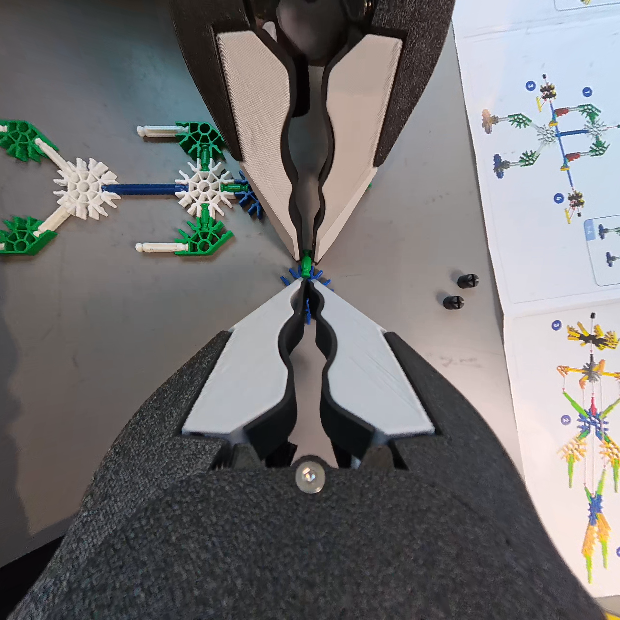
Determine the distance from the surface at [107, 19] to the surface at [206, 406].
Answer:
264 millimeters.
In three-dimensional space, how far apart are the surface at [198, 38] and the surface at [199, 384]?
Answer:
117 millimeters.
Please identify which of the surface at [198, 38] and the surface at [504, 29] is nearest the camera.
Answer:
The surface at [198, 38].
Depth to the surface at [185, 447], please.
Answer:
61 millimeters.
